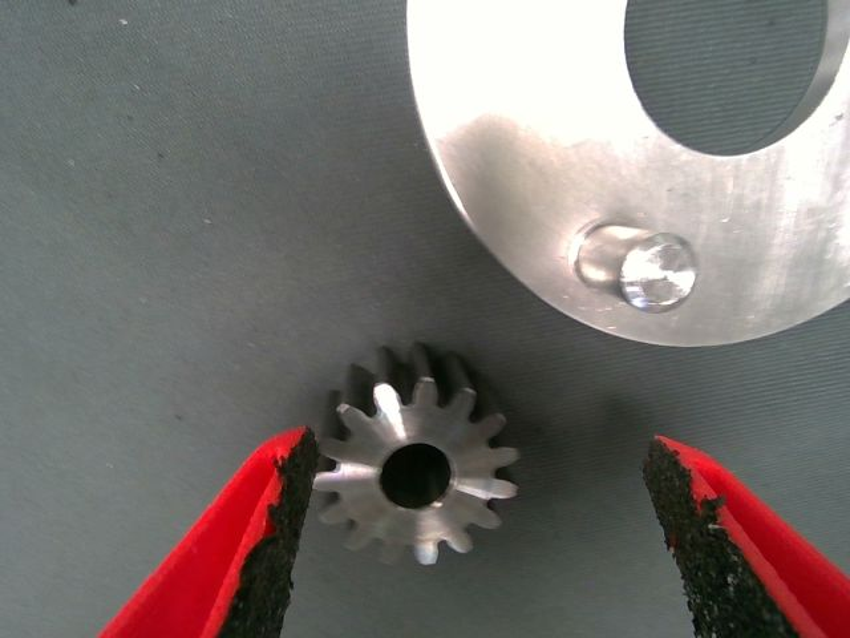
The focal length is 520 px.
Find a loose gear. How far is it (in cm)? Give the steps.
Location: (415, 471)
Edge pixels: (354, 548), (476, 392)
Size in pixels = √((476 - 354)² + (548 - 392)²) = 198 px
True size ≈ 4.1 cm
Depth = focal length × true size / size in pixels = 520 × 4.1 / 198 = 10.8 cm
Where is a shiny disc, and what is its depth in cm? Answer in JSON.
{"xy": [531, 158], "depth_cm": 10.2}
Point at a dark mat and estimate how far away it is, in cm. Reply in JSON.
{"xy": [158, 200], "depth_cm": 10.2}
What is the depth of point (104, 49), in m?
0.10
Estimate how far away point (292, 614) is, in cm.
13.0
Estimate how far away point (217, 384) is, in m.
0.11
